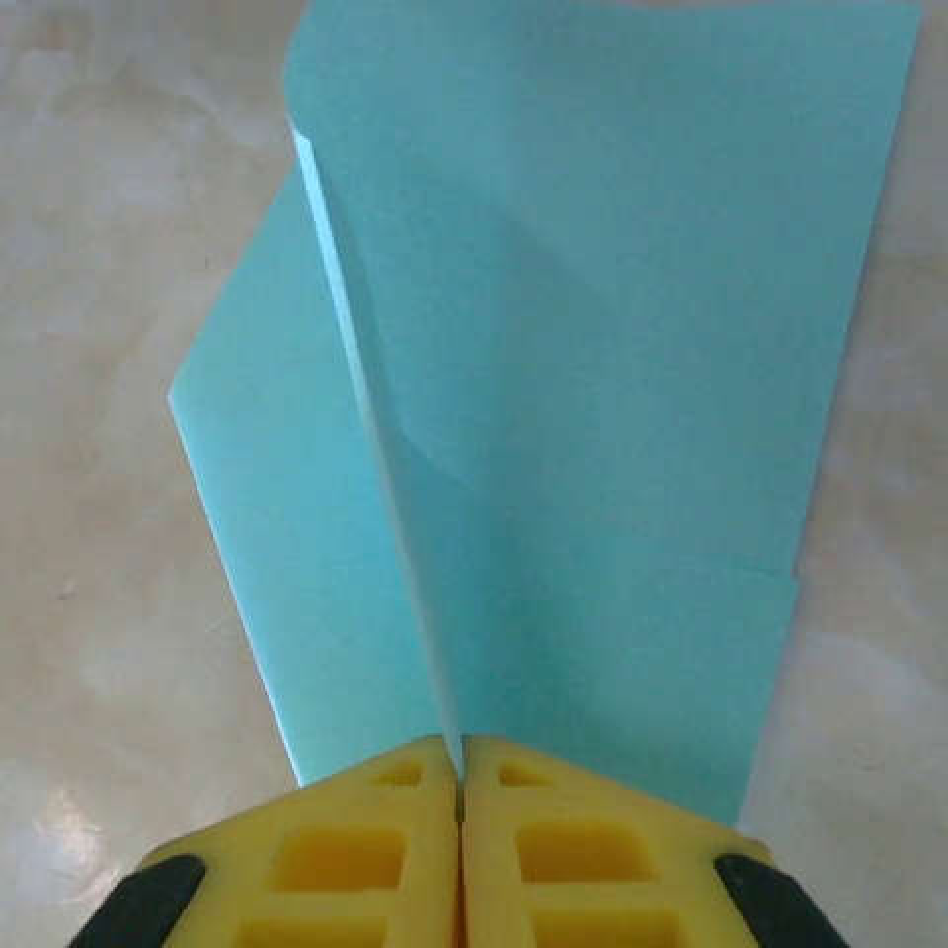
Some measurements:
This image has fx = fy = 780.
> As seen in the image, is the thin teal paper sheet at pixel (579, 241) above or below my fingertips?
above
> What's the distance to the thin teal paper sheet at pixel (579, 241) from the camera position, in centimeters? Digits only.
12.2
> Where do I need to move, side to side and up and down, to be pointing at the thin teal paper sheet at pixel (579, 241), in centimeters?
right by 1.9, up by 5.3
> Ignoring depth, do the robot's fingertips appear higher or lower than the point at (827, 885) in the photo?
higher
